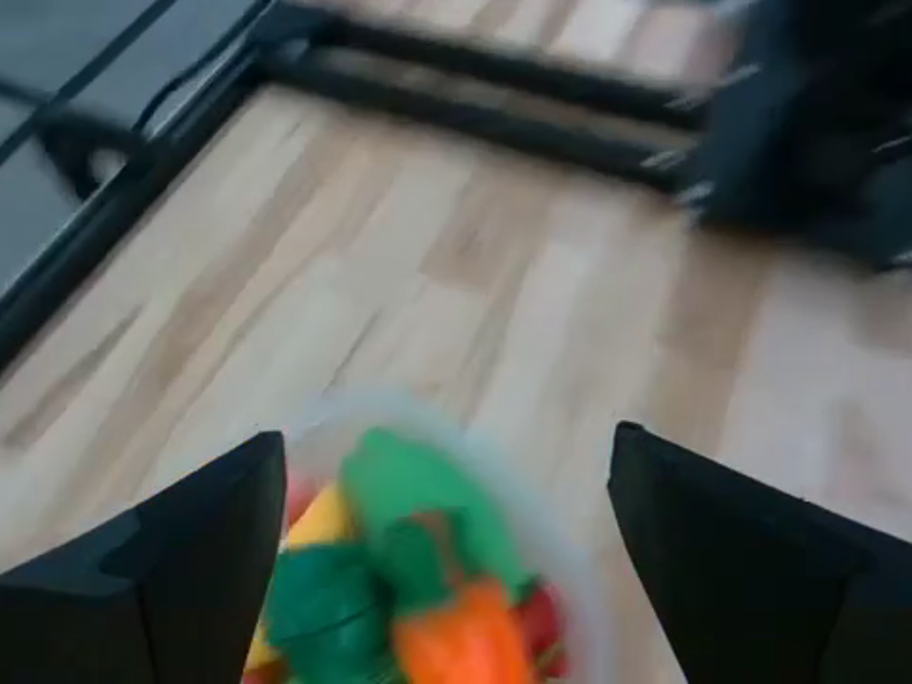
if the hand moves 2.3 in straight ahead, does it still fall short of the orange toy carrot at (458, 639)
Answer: no
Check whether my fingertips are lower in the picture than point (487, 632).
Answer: No.
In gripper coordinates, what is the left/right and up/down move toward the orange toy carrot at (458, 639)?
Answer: It's 0.5 in to the right and 3.5 in down in the gripper's frame.
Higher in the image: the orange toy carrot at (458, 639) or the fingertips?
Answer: In the image, the fingertips appear higher than the orange toy carrot at (458, 639).
